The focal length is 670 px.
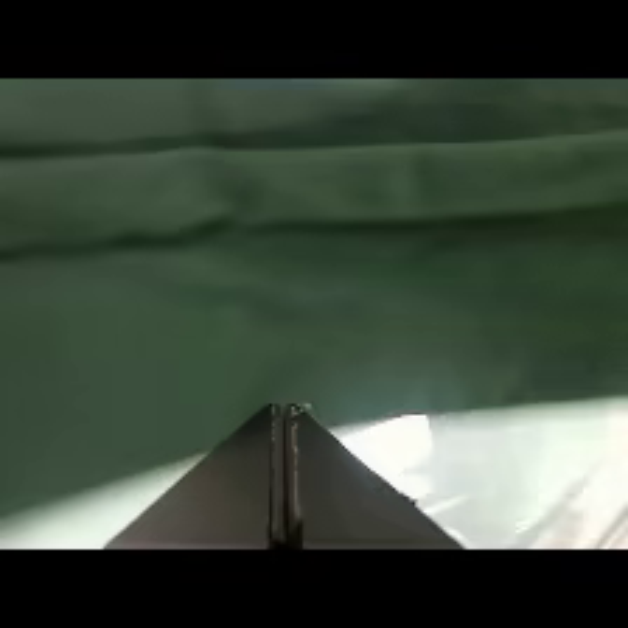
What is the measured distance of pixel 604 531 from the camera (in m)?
0.522

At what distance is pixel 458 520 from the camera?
411 millimetres

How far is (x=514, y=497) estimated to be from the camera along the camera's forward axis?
44.7cm

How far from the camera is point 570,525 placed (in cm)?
49.0

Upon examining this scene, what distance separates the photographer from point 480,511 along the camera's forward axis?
0.424 meters

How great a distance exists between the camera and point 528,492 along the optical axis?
0.455 metres

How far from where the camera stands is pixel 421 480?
0.384m

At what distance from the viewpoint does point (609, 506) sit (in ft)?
1.723
